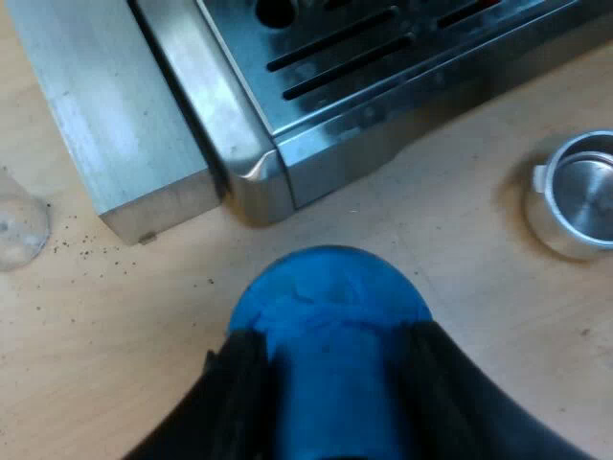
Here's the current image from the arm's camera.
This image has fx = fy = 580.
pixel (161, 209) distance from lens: 27 cm
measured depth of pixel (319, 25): 27 cm
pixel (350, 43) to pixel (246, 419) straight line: 21 cm
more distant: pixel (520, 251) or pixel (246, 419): pixel (520, 251)
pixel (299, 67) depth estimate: 26 cm
